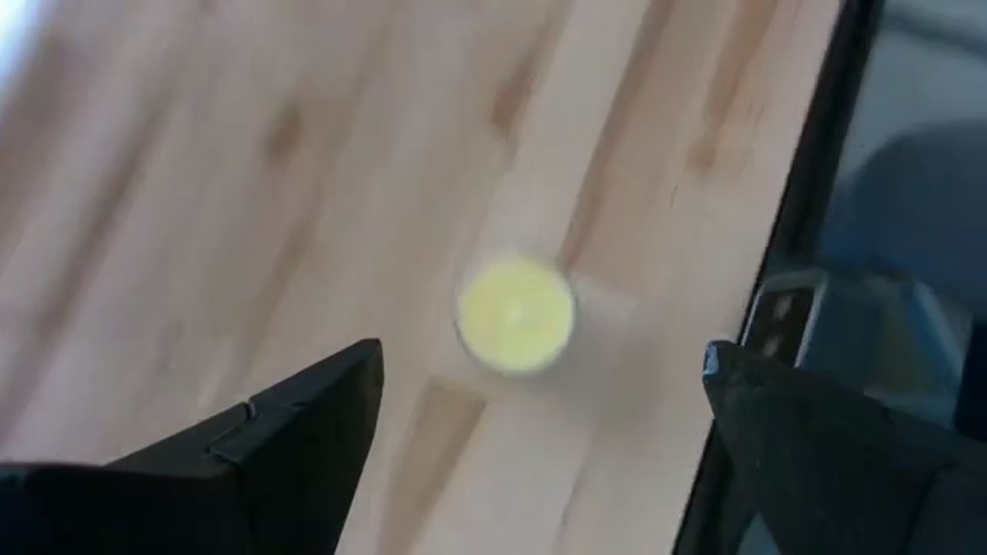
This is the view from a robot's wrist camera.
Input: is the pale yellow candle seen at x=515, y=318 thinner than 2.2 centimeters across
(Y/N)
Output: N
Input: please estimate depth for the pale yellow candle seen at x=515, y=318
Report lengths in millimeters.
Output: 208
